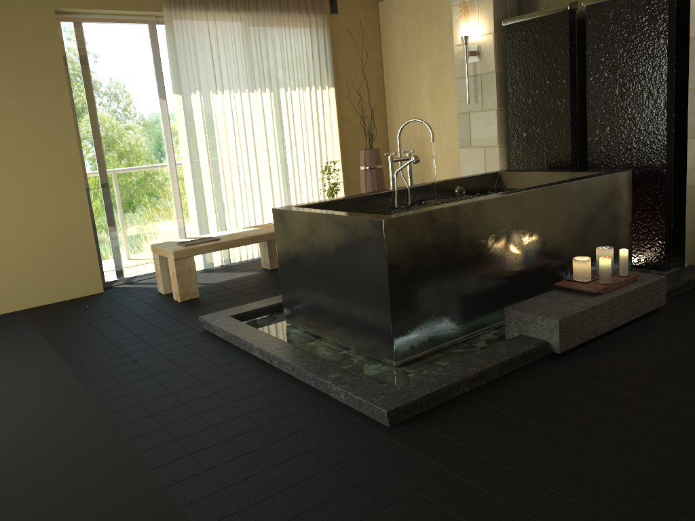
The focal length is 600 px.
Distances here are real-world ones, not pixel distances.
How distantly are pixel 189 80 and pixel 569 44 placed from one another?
3.19m

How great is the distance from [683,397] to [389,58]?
16.4 ft

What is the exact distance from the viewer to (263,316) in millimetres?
3993

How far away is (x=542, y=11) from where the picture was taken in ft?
15.1

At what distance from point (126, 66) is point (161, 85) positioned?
330mm

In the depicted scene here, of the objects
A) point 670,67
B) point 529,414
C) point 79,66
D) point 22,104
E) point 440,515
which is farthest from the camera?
point 79,66

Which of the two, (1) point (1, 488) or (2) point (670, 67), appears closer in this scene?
(1) point (1, 488)

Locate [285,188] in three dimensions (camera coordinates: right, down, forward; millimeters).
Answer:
(-627, -630, 6076)

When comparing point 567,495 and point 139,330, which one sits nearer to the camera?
point 567,495

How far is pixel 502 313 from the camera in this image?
3355mm

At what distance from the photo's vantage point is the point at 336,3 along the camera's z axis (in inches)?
245

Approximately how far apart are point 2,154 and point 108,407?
2784mm

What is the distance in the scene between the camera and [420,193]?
421cm

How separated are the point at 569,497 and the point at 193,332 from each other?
2.60m

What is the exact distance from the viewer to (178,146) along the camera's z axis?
5.62m

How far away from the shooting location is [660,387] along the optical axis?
252 centimetres

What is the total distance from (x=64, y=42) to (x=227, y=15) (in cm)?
141

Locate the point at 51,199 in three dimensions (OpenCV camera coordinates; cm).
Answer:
(-238, -42, 486)

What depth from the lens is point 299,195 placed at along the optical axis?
6.18m

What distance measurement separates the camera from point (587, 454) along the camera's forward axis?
208 cm

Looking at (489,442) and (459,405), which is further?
(459,405)

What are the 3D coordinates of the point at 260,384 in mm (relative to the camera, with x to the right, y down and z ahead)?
(-424, 647, 2927)

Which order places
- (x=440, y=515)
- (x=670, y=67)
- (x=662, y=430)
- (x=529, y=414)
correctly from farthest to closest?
(x=670, y=67) → (x=529, y=414) → (x=662, y=430) → (x=440, y=515)
